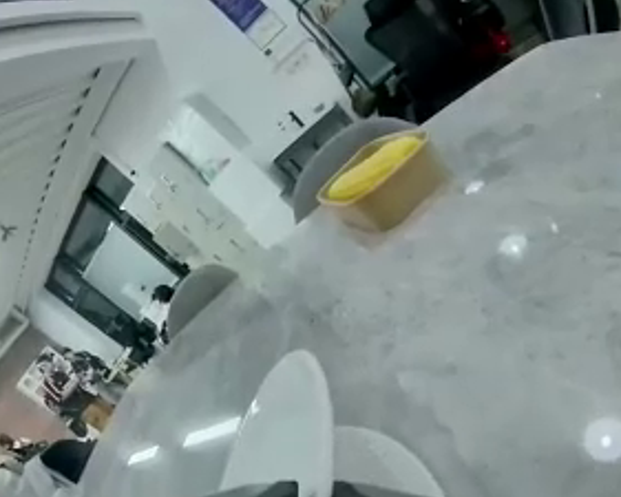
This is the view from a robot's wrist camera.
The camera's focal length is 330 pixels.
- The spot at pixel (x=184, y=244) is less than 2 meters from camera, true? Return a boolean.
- false
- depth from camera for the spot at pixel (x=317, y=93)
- roughly 2.95 meters
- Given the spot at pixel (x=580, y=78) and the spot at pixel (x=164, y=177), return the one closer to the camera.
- the spot at pixel (x=580, y=78)
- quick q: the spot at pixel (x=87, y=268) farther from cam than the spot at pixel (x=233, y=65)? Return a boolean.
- true
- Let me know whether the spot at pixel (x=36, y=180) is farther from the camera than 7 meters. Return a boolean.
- false
